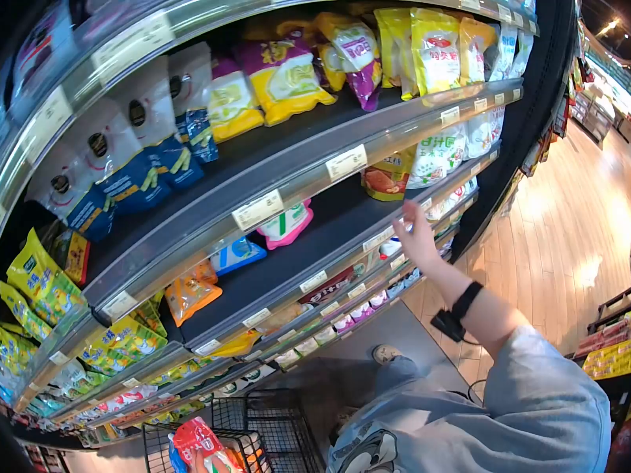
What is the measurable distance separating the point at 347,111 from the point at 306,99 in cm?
9.6

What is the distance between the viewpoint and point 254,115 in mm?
389

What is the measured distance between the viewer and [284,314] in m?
0.711

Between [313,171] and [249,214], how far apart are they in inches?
4.04

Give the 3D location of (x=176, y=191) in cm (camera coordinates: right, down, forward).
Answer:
(-21.7, -7.0, 33.0)

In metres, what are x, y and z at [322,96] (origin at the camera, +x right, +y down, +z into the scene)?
(0.010, -0.249, 0.381)

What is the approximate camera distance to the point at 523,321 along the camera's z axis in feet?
0.797

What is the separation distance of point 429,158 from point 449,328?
0.392 meters

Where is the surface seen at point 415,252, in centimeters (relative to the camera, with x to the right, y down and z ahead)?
(17.5, 2.8, 39.9)

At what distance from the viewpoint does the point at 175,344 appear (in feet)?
1.559

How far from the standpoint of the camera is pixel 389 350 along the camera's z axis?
1269mm

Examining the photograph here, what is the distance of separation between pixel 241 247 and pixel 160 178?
268 millimetres

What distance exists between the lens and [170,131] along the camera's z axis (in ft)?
0.837

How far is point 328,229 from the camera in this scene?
60.5 centimetres

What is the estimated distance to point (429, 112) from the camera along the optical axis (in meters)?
0.359

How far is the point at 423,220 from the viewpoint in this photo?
1.366 feet
